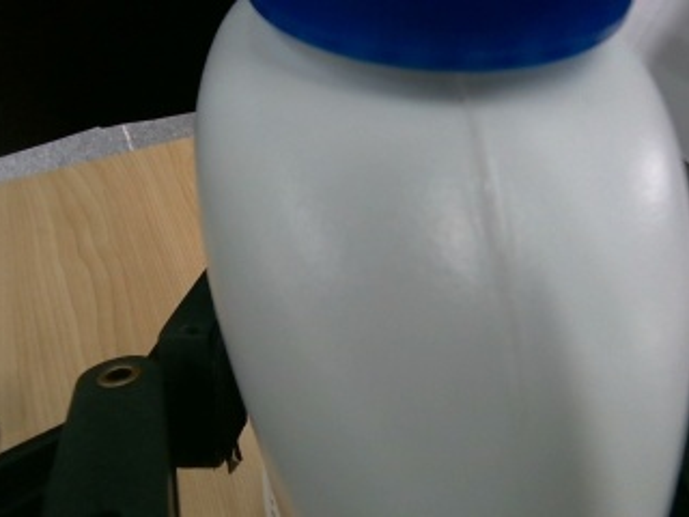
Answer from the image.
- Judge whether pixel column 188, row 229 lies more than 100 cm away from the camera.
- Nope.
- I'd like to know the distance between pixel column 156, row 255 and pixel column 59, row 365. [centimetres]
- 11.7 cm.
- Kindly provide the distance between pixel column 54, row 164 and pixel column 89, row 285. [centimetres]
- 121.5 cm.
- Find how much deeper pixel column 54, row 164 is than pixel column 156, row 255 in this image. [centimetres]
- 96.1 cm.
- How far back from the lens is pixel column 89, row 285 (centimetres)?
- 39.1 cm.
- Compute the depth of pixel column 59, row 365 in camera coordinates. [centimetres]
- 34.6 cm.
